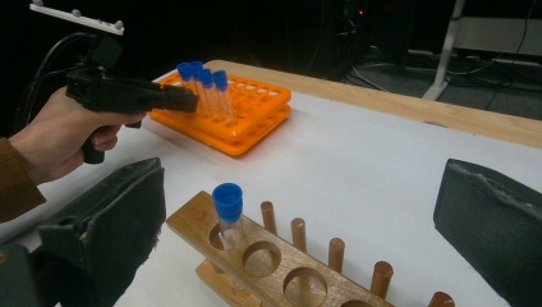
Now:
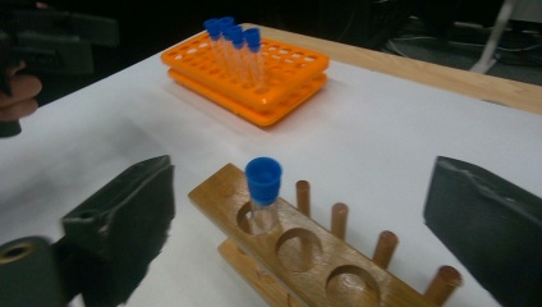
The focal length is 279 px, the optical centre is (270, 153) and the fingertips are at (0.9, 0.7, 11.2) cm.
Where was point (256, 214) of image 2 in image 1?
[225, 232]
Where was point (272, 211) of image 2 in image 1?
[239, 228]
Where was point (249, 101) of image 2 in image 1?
[221, 134]
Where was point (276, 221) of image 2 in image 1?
[243, 237]
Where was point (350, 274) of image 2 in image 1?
[305, 275]
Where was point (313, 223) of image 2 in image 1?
[274, 235]
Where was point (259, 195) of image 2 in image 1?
[225, 214]
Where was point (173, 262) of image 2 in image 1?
[154, 288]
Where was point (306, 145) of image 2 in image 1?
[273, 170]
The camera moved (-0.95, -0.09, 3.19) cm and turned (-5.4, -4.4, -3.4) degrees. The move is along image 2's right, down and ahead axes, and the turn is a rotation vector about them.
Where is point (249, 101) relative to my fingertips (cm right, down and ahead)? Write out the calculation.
In image 1: (221, 134)
Lens distortion: small
Without the rotation = (221, 134) rotated by (5.4, 4.4, 3.4) degrees = (244, 105)
Disparity in x = 244 - 249 = -5 px, too small to triangulate
Depth ≈ 31.5 cm
Right of the camera = (x - centre x) * depth / focal length = (249 - 270) * 31.5 / 279 = -2.4 cm
Down from the camera = (y - centre y) * depth / focal length = (101 - 153) * 31.5 / 279 = -5.9 cm
Offset = (right, down, depth) - fingertips = (-2.4, -5.9, 31.5) - (0.9, 0.7, 11.2) = (-3.3, -6.6, 20.3) cm
If I closed now, would that point be between the fingertips? no
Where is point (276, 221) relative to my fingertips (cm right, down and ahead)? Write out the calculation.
In image 1: (243, 237)
Lens distortion: small, but the shift is too small to rely on once the turn is undone
Depth ≈ 14.5 cm
Right of the camera = (x - centre x) * depth / focal length = (276 - 270) * 14.5 / 279 = 0.3 cm
Down from the camera = (y - centre y) * depth / focal length = (221 - 153) * 14.5 / 279 = 3.5 cm
Offset = (right, down, depth) - fingertips = (0.3, 3.5, 14.5) - (0.9, 0.7, 11.2) = (-0.6, 2.8, 3.3) cm
If I closed now, would that point be between the fingertips? no
